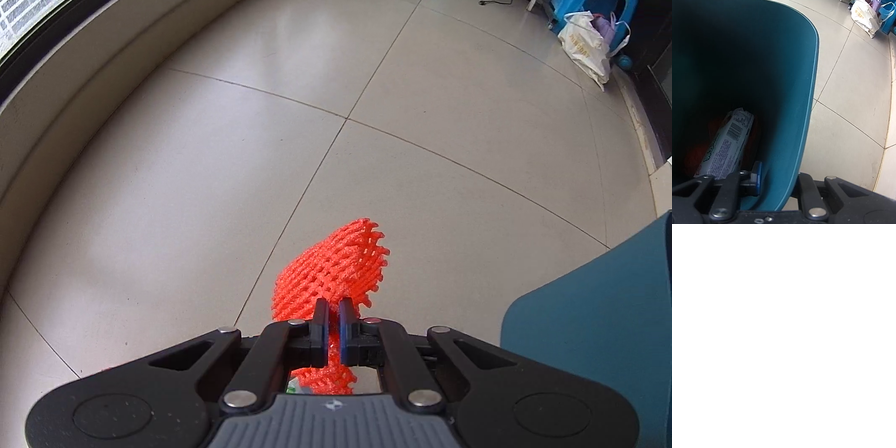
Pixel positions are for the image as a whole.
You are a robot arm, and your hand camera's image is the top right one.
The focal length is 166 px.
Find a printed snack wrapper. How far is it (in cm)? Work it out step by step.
Location: (729, 144)
Endpoints: (713, 140), (743, 156)
Size in the image = √((743 − 713)² + (156 − 140)²) = 34 px
True size ≈ 6.0 cm
Distance = focal length × true size ÷ size in the image = 166 × 6.0 ÷ 34 = 29.3 cm
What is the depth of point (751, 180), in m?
0.095
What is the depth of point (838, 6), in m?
0.862
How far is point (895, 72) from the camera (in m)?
0.605
